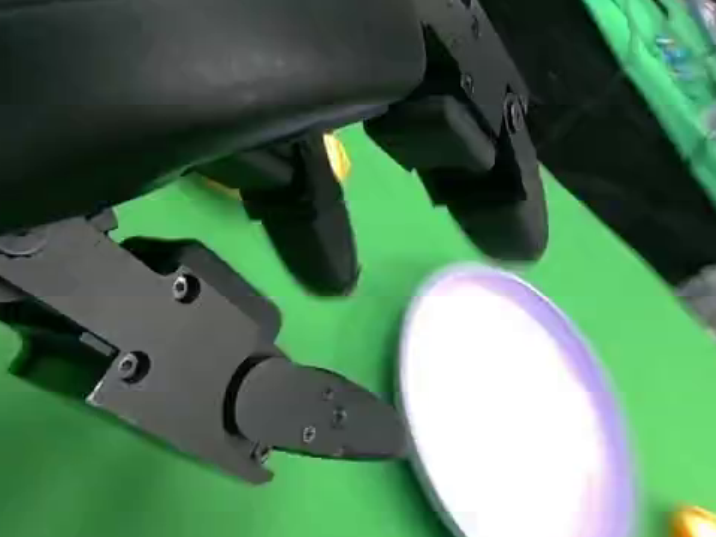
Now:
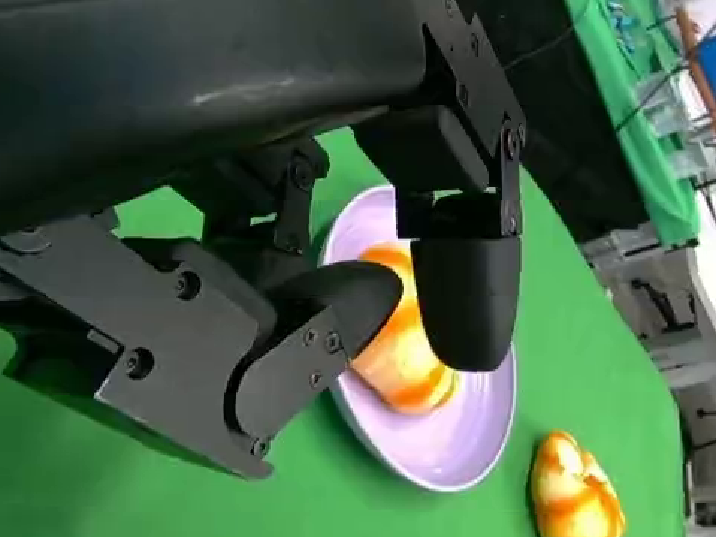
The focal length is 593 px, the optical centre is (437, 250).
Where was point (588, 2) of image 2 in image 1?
[633, 43]
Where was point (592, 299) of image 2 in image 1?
[696, 344]
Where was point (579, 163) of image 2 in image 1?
[655, 204]
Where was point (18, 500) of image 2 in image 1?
out of view
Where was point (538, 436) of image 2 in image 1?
[665, 513]
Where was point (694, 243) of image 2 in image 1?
out of view
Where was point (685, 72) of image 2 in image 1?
out of view
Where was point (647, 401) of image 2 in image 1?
out of view
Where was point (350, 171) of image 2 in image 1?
[417, 257]
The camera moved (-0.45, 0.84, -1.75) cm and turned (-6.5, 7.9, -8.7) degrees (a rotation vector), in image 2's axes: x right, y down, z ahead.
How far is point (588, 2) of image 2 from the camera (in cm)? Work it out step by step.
Same point in image 1: (633, 43)
Lens distortion: small
Without the rotation = (633, 43) rotated by (6.5, -7.9, 8.7) degrees = (586, 1)
Parallax in x = 586 - 588 = -2 px, too small to triangulate
Estimated depth ≈ 82.1 cm
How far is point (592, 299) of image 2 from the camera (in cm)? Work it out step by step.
Same point in image 1: (696, 344)
Lens distortion: small
Without the rotation = (696, 344) rotated by (6.5, -7.9, 8.7) degrees = (590, 303)
Parallax in y = 303 - 299 = 4 px, too small to triangulate
Estimated depth ≈ 71.1 cm
